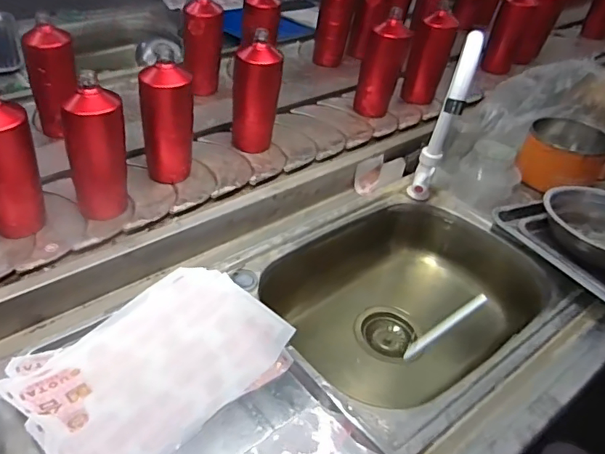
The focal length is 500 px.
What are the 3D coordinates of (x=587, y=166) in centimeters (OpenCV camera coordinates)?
(49.6, -10.8, 95.2)

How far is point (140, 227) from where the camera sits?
726mm

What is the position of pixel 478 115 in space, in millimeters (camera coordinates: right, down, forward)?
(343, -221, 1038)

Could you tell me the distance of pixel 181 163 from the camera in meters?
0.82

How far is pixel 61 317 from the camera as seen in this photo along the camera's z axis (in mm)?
656

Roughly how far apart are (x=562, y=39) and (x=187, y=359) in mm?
1656

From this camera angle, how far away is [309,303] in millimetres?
869

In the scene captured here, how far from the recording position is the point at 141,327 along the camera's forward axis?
61.4cm

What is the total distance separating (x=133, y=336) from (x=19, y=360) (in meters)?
0.13

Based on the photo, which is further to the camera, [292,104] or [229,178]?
[292,104]

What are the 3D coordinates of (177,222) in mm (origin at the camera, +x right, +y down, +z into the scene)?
(-190, -7, 744)

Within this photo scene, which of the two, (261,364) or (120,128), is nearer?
(261,364)

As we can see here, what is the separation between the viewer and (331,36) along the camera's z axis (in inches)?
49.16

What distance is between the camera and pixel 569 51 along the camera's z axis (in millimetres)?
1650

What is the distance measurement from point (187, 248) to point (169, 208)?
7.1 cm

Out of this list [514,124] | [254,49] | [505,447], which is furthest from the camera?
[514,124]

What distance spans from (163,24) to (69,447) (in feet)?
4.24

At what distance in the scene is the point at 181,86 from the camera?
0.73 meters

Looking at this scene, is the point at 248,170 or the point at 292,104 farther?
the point at 292,104

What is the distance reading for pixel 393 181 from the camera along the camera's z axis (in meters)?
0.97

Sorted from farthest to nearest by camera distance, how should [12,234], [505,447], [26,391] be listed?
1. [12,234]
2. [505,447]
3. [26,391]

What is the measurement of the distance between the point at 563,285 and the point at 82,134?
71.7 cm

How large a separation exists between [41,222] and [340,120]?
63.7 centimetres
